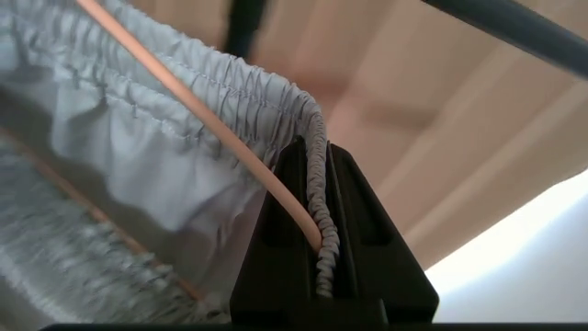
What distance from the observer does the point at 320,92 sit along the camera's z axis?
1.455 ft
